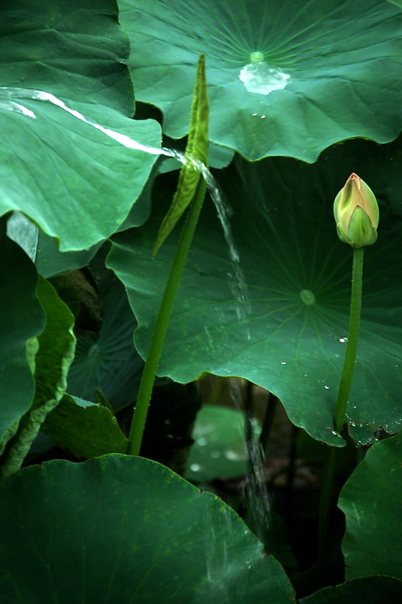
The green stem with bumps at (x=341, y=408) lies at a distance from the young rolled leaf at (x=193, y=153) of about 36 centimetres.
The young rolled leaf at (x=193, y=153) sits 116 centimetres from the camera.
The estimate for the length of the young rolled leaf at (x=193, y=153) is 22 centimetres.
